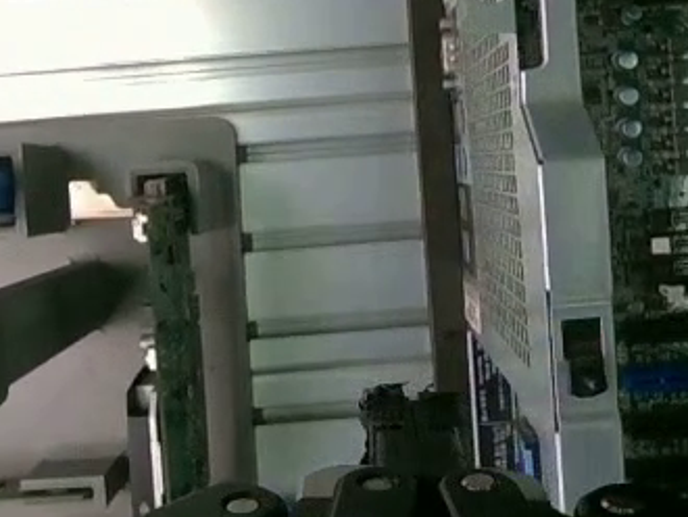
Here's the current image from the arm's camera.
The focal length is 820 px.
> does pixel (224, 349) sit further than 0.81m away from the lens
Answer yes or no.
No.
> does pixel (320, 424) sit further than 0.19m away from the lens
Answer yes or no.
Yes.
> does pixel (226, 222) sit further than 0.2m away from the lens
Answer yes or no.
Yes.
